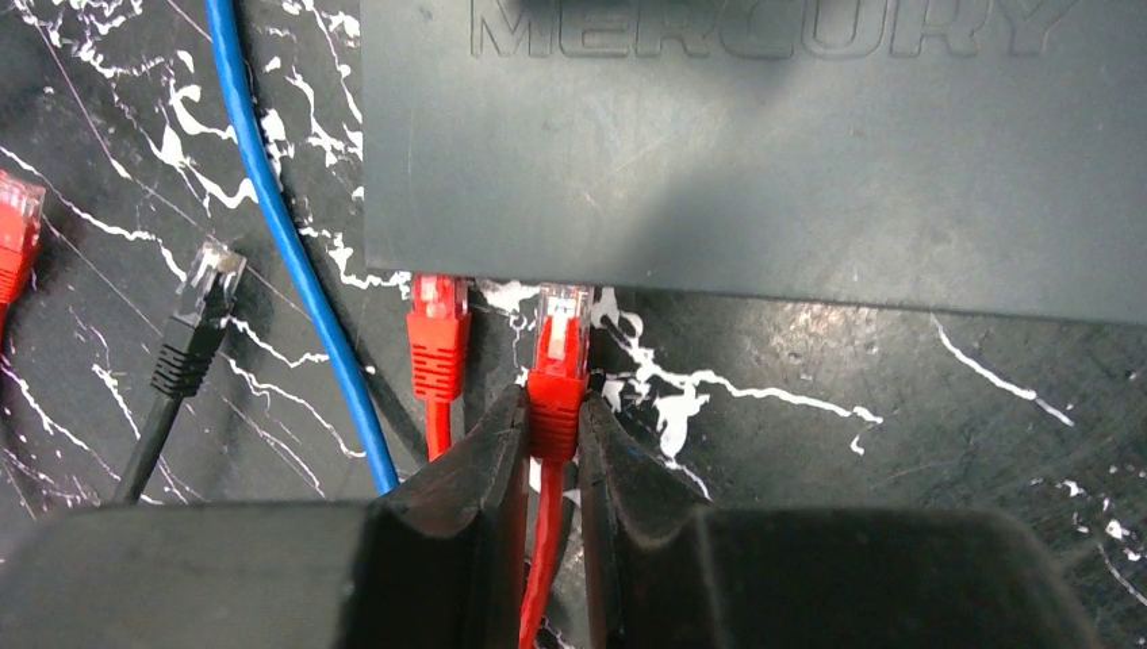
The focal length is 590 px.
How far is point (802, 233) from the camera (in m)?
0.108
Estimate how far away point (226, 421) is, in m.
0.178
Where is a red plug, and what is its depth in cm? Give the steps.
Pixel: (436, 321)
Edge pixels: (413, 368), (463, 368)
Apparent span = 463 - 413 = 50 px
True span ~ 1.2 cm
Distance from the camera = focal length * true span / apparent span = 590 * 1.2 / 50 = 14.2 cm
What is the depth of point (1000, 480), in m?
0.134
